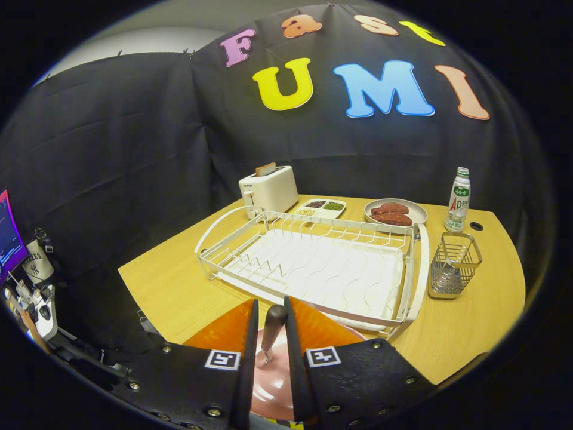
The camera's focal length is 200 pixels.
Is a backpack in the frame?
no
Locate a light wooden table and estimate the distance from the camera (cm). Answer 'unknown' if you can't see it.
(x=168, y=286), 35.2 centimeters
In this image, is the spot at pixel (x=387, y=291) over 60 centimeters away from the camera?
no
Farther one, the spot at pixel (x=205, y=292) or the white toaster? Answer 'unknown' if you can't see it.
white toaster
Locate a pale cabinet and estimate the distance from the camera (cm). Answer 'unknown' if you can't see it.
unknown
